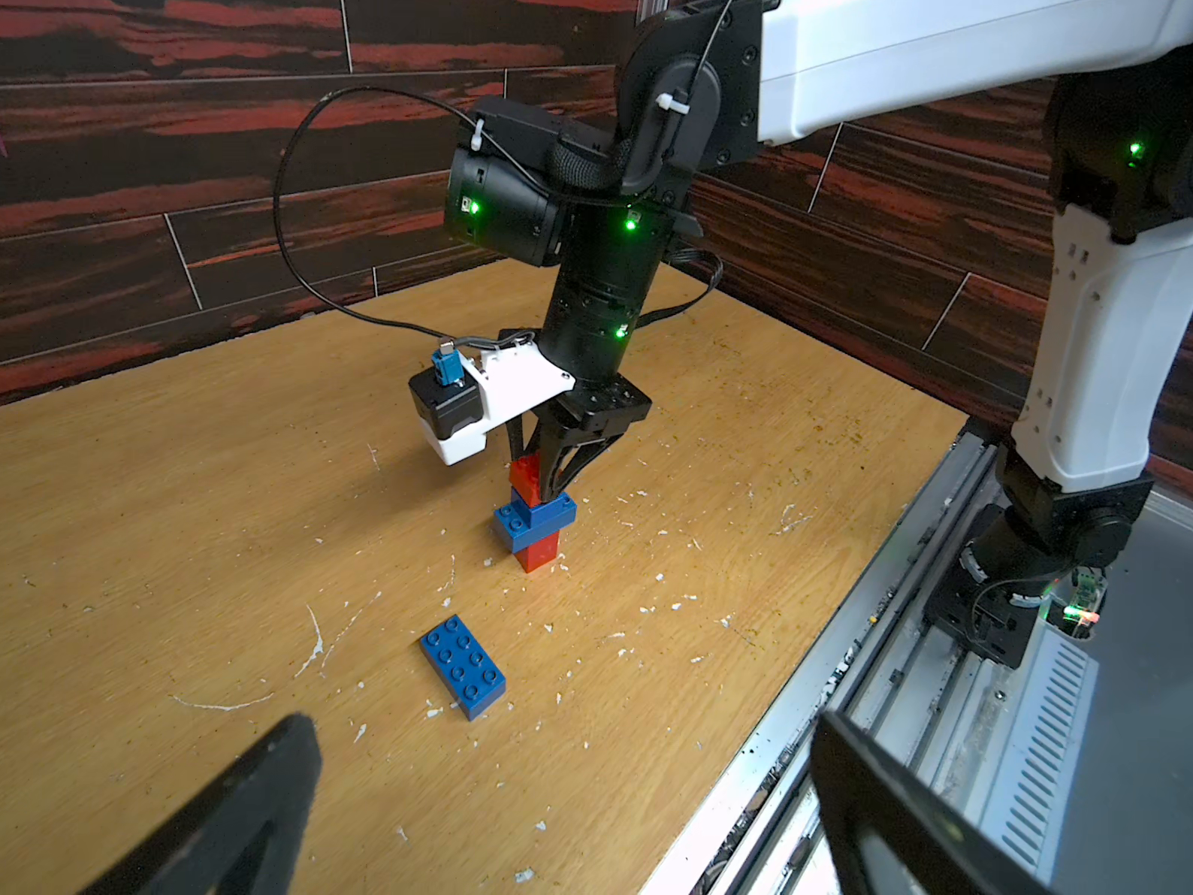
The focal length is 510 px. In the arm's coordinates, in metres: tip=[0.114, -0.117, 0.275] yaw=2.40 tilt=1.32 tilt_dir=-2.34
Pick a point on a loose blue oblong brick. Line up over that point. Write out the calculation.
Loose blue oblong brick: pixel (462, 676)
Where the gripper would land: below the picture
Gap right in the picture ≈ -0.041 m
Gap up in the picture ≈ 0.129 m
Picture right, in the arm's axes = (cos(yaw), sin(yaw)) = (cos(2.40), sin(2.40)) = (-0.737, 0.675)
Picture up, in the arm's axes = (-sin(yaw), cos(yaw)) = (-0.675, -0.737)
Move = gap right · picture right + gap up · picture up = -0.041 · (-0.737, 0.675) + 0.129 · (-0.675, -0.737) = (-0.057, -0.123) m
Goal = tip + move = (0.114, -0.117) + (-0.057, -0.123) = (0.057, -0.240) m
Distance to move = √((-0.057)² + (-0.123)²) = 0.136 m
Lined up to begin with (within 0.02 m)? 0.136 ≥ 0.02, so no
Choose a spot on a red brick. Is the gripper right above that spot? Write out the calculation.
Red brick: pixel (539, 557)
Where the gripper would land: below the picture
Gap right in the picture ≈ 0.012 m
Gap up in the picture ≈ 0.234 m
Picture right, in the arm's axes = (cos(yaw), sin(yaw)) = (cos(2.40), sin(2.40)) = (-0.737, 0.675)
Picture up, in the arm's axes = (-sin(yaw), cos(yaw)) = (-0.675, -0.737)
Move = gap right · picture right + gap up · picture up = 0.012 · (-0.737, 0.675) + 0.234 · (-0.675, -0.737) = (-0.167, -0.164) m
Goal = tip + move = (0.114, -0.117) + (-0.167, -0.164) = (-0.053, -0.281) m
Distance to move = √((-0.167)² + (-0.164)²) = 0.234 m
Lined up (within 0.02 m)? 0.234 ≥ 0.02, so no
